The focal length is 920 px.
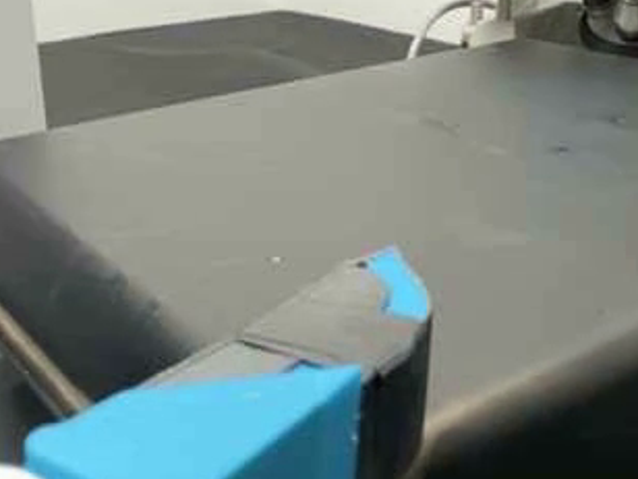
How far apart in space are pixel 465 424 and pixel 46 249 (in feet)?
0.56

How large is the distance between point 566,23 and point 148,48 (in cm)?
69.2

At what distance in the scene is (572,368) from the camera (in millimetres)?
209

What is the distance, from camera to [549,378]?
7.97 inches

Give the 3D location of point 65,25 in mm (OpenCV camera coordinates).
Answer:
(-360, -302, 1277)

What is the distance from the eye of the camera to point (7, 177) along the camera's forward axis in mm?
346

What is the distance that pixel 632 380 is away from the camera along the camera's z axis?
0.22 m

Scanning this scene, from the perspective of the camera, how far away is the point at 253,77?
104.8 centimetres

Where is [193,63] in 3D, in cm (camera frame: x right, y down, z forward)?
(-15.4, -21.7, 112.0)

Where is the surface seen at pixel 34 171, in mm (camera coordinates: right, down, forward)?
(-110, -26, 350)

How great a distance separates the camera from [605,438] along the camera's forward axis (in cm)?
21.2

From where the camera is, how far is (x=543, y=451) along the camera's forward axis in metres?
0.20

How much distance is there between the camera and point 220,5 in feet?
4.67

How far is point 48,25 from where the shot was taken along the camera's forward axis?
49.66 inches
